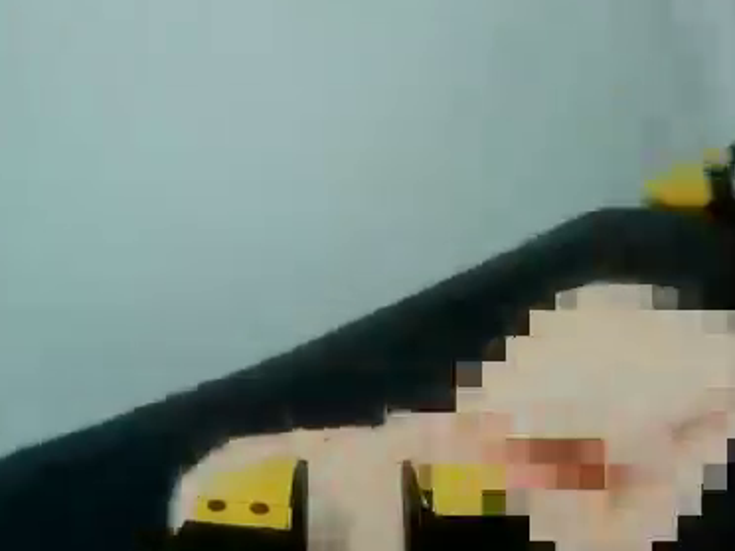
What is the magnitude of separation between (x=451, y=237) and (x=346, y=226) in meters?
0.144

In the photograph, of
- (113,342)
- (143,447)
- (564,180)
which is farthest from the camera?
(564,180)

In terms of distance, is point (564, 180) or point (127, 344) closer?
point (127, 344)

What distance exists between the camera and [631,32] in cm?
58.0

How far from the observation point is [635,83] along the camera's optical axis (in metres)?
0.604

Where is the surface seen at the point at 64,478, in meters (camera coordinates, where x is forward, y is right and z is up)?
(0.322, -0.325, -0.219)

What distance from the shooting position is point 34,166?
36.6cm

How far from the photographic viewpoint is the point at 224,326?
474 mm

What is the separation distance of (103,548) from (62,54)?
0.518m

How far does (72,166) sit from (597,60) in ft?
2.615

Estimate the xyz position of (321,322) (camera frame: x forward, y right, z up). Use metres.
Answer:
(0.510, -0.057, -0.058)

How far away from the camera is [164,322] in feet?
1.479

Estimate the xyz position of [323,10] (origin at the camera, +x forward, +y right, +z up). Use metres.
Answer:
(0.439, -0.054, 0.325)

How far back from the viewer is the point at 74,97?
368 mm

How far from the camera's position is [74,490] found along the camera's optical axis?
0.298 m

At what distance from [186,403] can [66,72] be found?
1.392 ft

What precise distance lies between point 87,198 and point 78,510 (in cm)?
33.4

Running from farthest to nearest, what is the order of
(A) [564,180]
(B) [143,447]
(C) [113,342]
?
(A) [564,180] > (C) [113,342] > (B) [143,447]

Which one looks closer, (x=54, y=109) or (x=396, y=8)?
(x=54, y=109)

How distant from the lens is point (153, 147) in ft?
1.352

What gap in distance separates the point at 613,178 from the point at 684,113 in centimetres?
32.6

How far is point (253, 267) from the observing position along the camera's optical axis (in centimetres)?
47.3

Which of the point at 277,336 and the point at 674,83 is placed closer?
the point at 277,336
